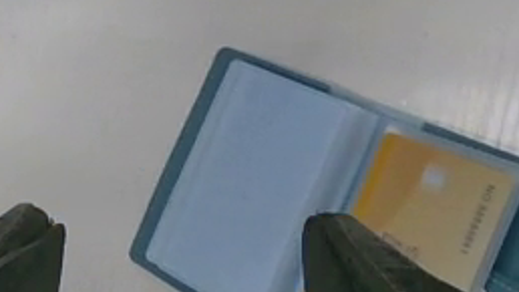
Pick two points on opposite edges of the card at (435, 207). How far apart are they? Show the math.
Physical size: about 5.3 cm
Opposite edges: (364, 177), (502, 235)
Size in pixels = sqrt((502 - 364)^2 + (235 - 177)^2) = 150 px
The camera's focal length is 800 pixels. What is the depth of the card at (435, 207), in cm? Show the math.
Depth = focal length * physical size / size in pixels = 800 * 5.3 / 150 = 28.3 cm
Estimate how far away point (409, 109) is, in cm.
30.1
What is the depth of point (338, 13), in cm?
32.2
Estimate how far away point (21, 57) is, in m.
0.400
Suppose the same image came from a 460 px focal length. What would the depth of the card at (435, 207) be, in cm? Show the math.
Depth = focal length * physical size / size in pixels = 460 * 5.3 / 150 = 16.3 cm
